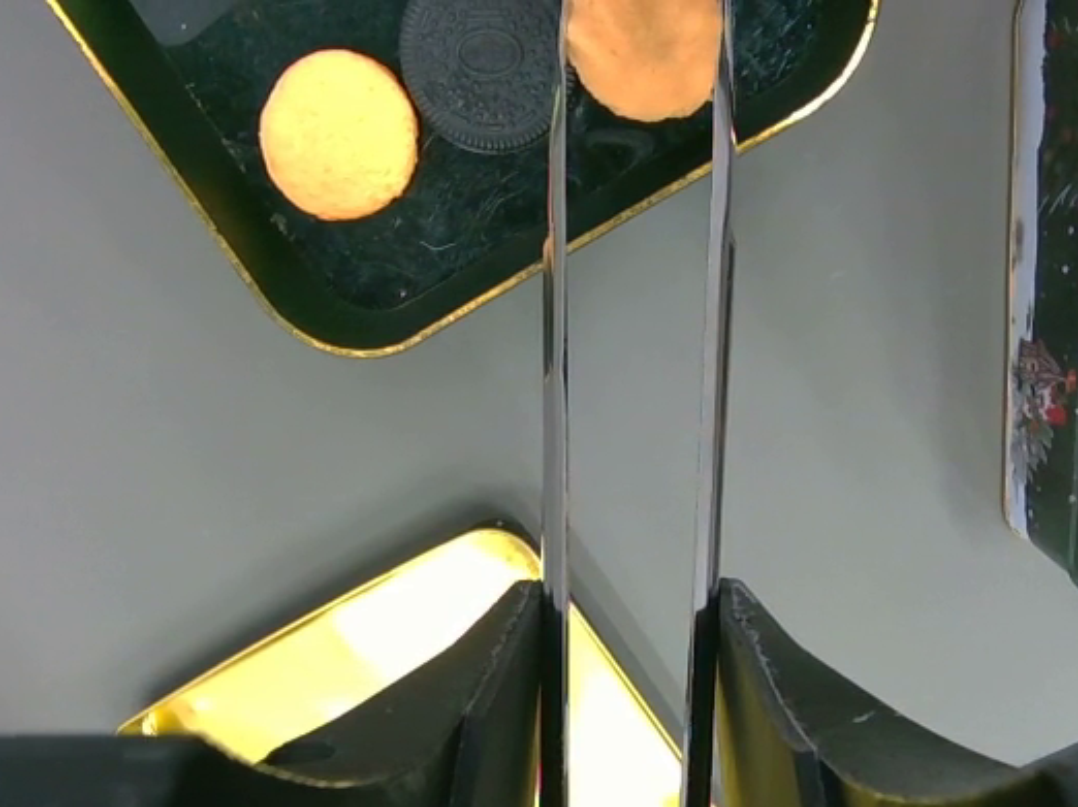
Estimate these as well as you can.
Input: Would taping a card over the right half of the image leave the orange cookie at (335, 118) mostly uncovered?
Output: yes
Input: With columns numbered from the right edge, is the column shift that would bring the orange cookie to the centre positive or negative?
Output: negative
Input: Were the photo reflected across its horizontal midline, where would the tray at (368, 287) end up, left or right?
Output: left
